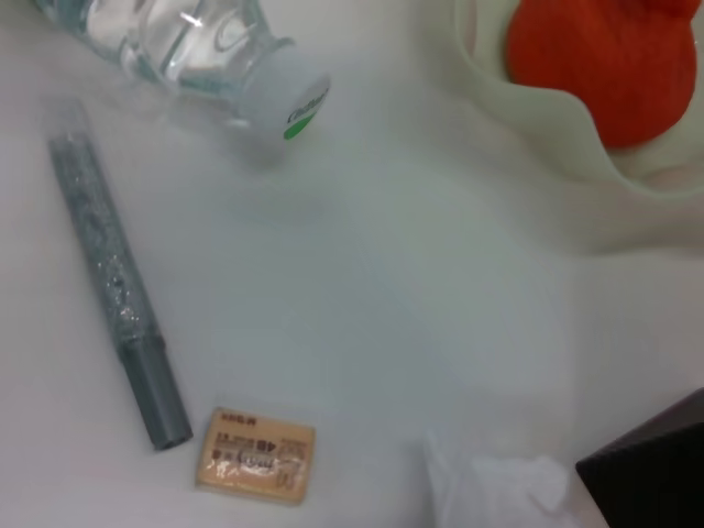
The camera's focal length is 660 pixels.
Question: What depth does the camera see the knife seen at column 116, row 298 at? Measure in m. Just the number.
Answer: 0.208

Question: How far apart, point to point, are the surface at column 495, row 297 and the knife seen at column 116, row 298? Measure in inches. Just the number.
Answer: 5.4

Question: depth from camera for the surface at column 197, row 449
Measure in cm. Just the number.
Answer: 20.3

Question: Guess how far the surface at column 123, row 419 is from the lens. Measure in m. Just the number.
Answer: 0.201

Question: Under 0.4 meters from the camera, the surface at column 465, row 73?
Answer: yes

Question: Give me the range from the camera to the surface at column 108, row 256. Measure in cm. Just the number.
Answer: 21.3

